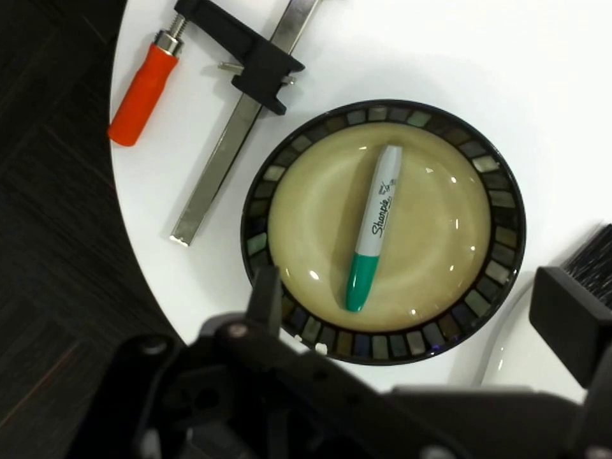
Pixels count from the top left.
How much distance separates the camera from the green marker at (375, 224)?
0.338 m.
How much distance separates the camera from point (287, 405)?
0.090 m.
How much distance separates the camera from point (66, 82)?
1.074 m.
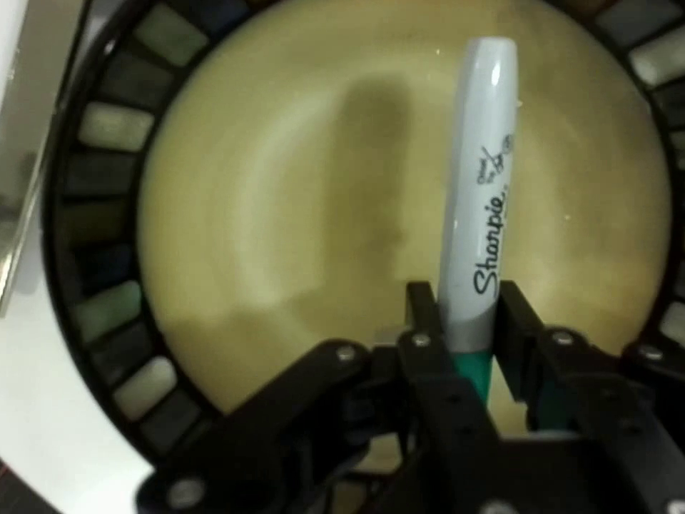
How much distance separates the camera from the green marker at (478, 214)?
0.142 m.
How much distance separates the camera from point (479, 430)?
0.088 m.
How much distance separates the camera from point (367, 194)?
0.177 m.
